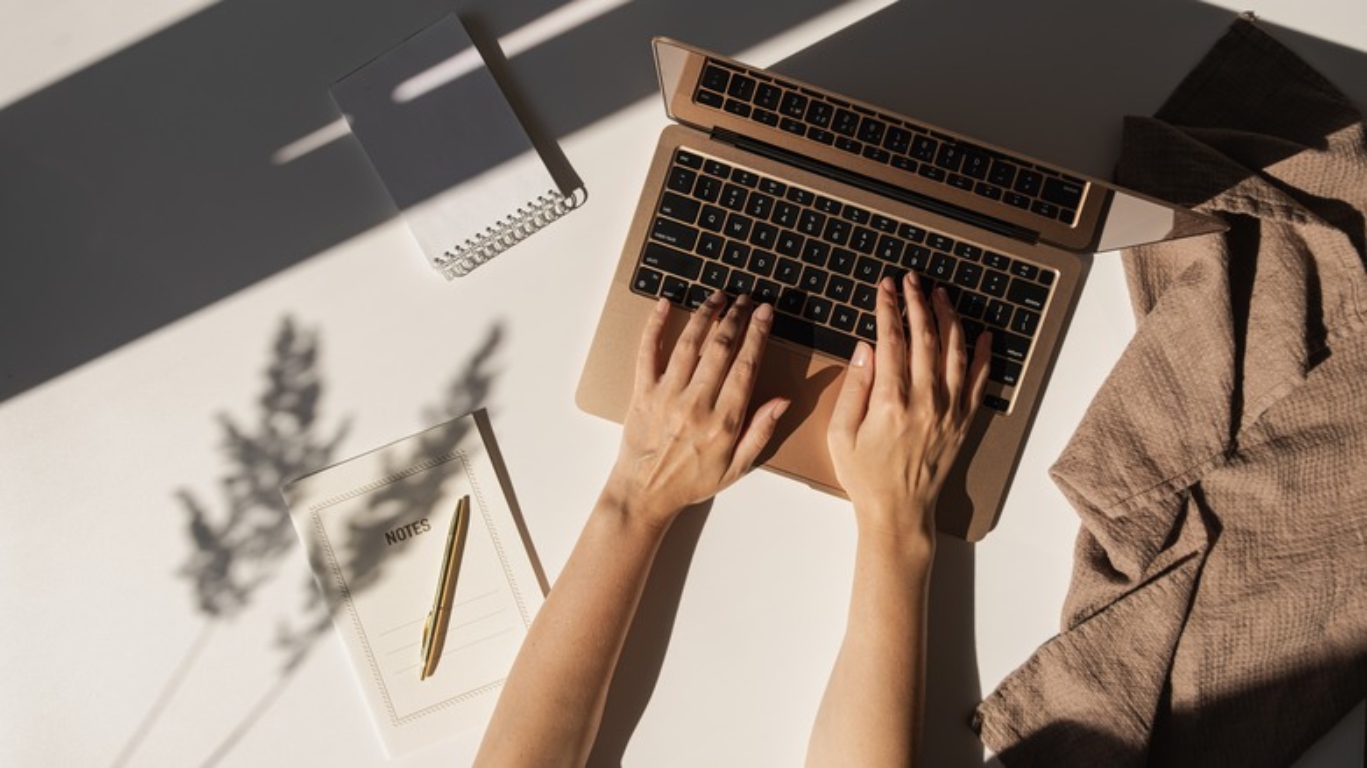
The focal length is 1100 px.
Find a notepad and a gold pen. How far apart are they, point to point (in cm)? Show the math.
Notepad: pixel (402, 576), depth ≈ 75.7 cm
Gold pen: pixel (444, 590), depth ≈ 75.1 cm
Gap across the image ≈ 3.2 cm
Depth gap = 75.7 - 75.1 = 0.6 cm
Distance = √(gap across the image² + depth gap²) = √(3.2² + 0.6²) = 3.3 cm
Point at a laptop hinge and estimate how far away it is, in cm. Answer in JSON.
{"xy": [875, 184], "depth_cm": 72.8}
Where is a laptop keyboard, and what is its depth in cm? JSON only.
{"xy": [828, 263], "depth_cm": 73.2}
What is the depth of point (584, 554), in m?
0.737
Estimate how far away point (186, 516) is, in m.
0.774
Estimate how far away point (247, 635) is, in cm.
76.7
